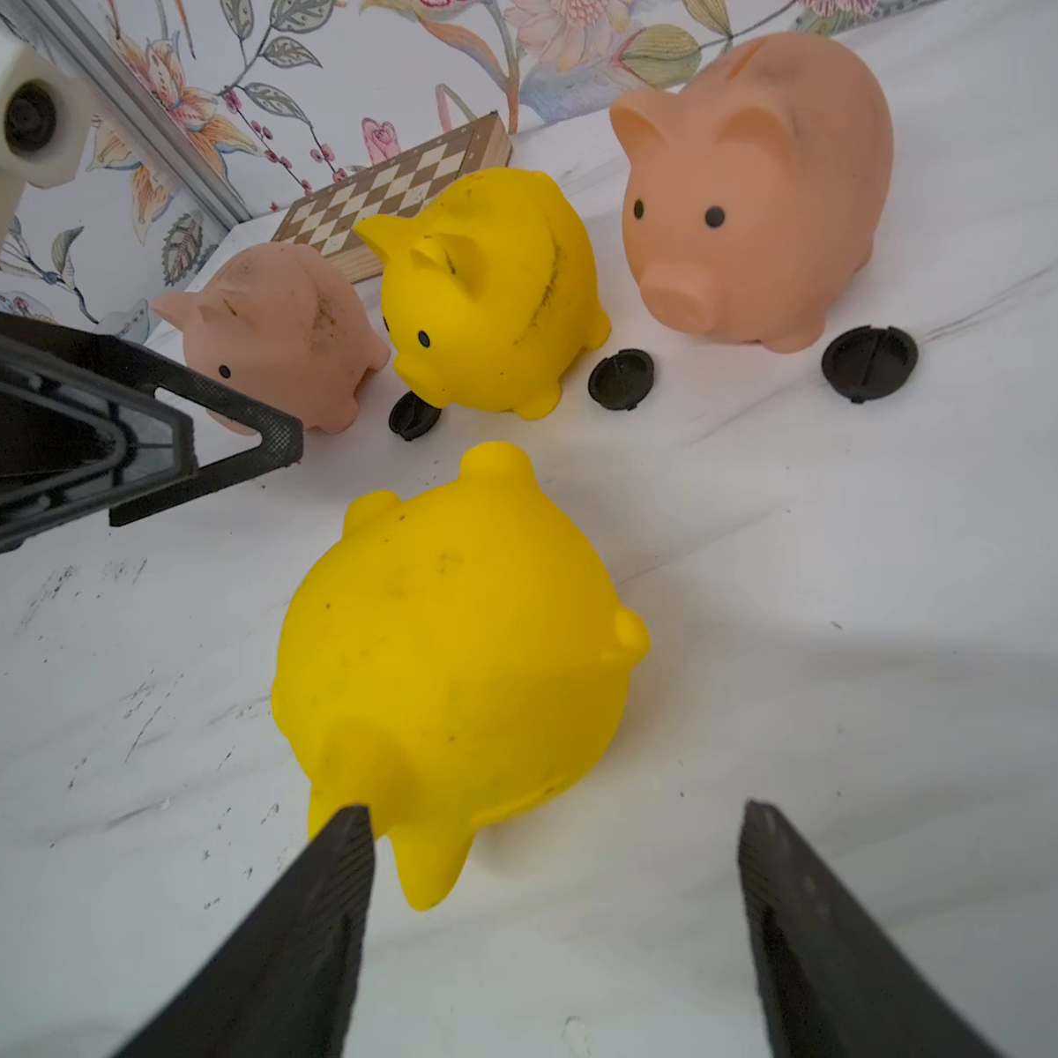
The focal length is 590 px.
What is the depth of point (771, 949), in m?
0.084
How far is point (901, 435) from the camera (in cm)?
23.5
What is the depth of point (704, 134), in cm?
22.0
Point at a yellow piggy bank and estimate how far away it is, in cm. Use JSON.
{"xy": [491, 288], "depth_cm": 26.1}
